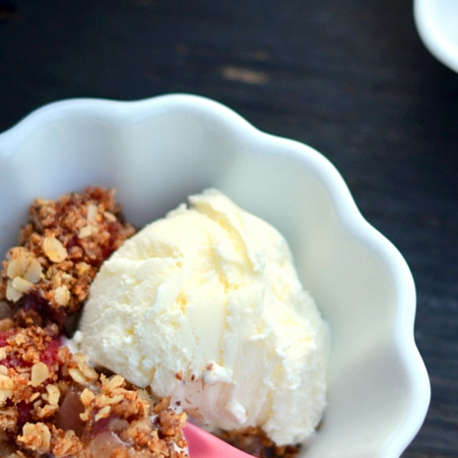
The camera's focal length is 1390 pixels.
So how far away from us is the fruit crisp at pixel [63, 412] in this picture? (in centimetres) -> 28.8
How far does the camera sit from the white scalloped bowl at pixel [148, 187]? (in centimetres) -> 32.2
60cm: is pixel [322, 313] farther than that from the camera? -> No.
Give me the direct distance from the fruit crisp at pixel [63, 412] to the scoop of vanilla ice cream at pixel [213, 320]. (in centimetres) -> 3.7
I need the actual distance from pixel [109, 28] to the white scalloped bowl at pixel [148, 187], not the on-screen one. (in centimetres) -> 5.0
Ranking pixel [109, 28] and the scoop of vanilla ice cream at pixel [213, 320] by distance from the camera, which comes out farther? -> pixel [109, 28]
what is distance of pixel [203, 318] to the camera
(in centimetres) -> 29.3
